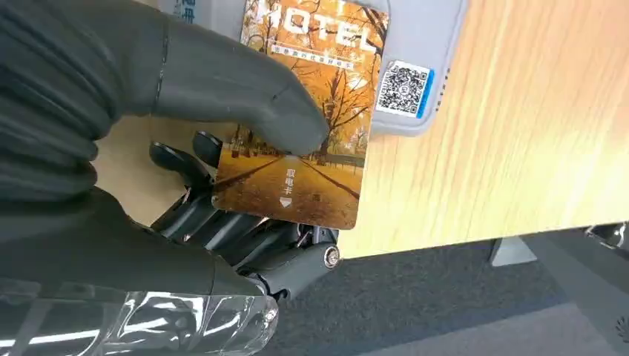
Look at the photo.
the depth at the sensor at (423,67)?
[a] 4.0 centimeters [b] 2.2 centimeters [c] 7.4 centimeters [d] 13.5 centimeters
d

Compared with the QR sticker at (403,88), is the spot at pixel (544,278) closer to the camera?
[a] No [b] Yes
a

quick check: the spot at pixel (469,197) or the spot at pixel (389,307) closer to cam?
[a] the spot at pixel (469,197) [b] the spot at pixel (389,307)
a

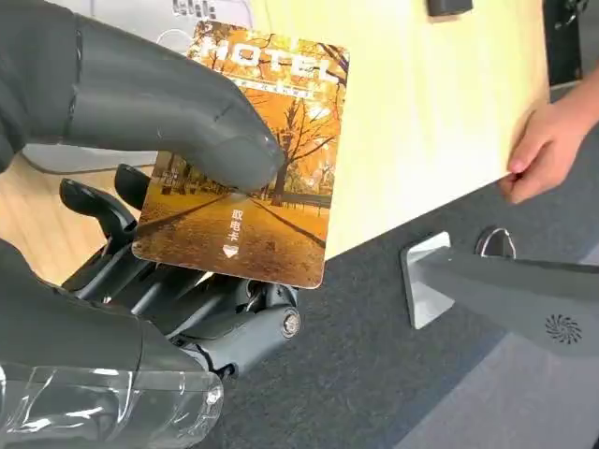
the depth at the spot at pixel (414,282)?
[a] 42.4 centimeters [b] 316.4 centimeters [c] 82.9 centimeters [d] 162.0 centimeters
d

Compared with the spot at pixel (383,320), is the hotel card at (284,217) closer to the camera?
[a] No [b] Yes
b

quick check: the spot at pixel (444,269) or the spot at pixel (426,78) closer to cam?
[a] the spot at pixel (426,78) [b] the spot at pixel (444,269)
a

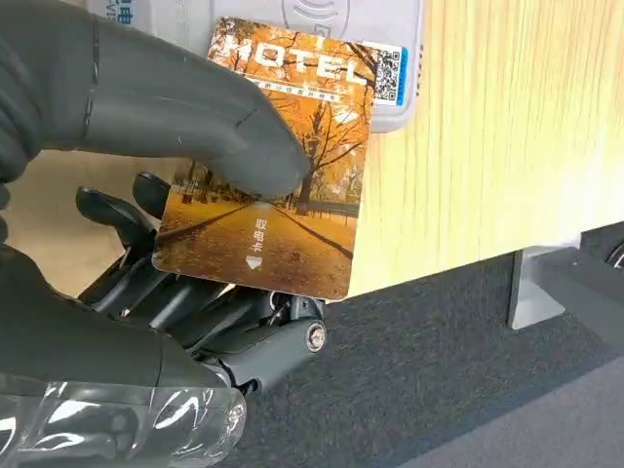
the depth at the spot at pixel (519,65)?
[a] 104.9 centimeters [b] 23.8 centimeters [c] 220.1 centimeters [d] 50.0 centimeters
b

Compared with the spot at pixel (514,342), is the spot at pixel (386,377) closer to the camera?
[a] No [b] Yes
b

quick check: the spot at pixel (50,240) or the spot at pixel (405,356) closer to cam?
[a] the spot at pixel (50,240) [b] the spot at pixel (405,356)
a

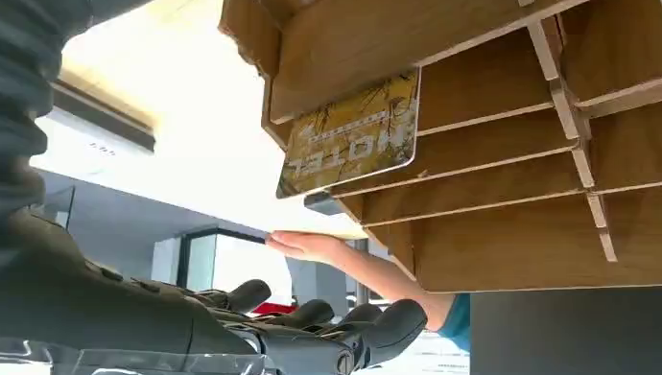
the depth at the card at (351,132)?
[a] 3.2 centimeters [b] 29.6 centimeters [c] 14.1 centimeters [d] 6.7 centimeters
c

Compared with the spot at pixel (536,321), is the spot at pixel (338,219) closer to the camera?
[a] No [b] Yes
a

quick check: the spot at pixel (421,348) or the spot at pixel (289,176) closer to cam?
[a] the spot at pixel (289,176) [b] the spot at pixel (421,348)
a

